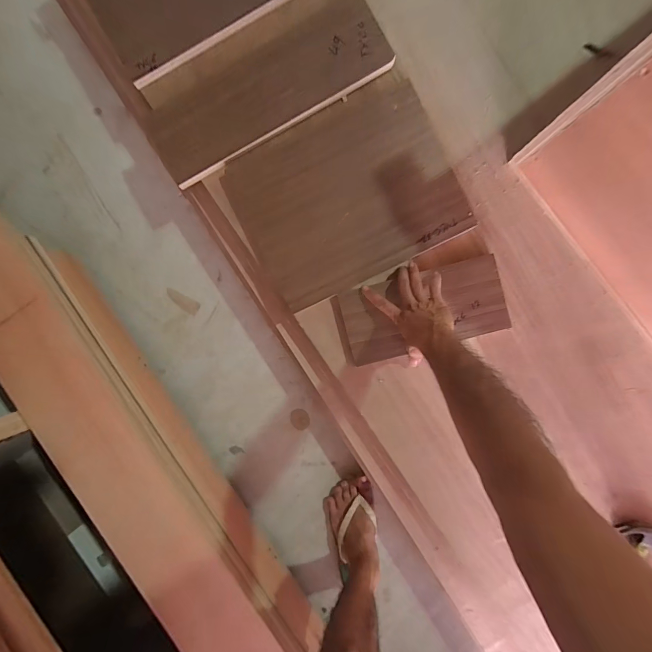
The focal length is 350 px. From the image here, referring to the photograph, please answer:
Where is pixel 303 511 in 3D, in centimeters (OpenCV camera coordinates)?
(-5.4, 44.7, 84.0)

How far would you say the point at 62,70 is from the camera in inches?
31.37

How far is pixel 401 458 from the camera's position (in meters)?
0.698

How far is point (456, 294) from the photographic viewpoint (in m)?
0.654

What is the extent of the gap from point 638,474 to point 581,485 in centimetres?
12.5

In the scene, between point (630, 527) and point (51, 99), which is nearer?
point (630, 527)

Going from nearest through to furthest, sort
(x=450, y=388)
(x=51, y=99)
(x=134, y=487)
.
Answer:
(x=450, y=388) < (x=134, y=487) < (x=51, y=99)

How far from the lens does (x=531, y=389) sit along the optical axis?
0.672 meters

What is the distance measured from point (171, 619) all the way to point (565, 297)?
3.103 feet

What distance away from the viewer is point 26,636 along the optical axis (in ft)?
1.503

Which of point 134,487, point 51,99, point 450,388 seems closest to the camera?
point 450,388

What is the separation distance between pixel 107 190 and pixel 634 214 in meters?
1.026

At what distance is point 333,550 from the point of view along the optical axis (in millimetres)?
823

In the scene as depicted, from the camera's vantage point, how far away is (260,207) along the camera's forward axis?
66.0 centimetres

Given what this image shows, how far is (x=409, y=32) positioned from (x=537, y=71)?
0.251m

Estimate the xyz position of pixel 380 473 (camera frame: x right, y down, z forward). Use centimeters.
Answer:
(11.5, 31.0, 73.2)

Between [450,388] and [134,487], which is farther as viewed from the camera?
[134,487]

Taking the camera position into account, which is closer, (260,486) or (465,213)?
(465,213)

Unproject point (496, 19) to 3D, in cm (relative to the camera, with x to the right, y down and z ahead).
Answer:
(31.8, -57.1, 65.0)

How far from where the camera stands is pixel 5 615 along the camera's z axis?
1.480ft

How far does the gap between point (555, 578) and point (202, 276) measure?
796mm

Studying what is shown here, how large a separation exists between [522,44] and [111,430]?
1050mm

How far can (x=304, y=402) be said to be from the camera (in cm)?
83.2
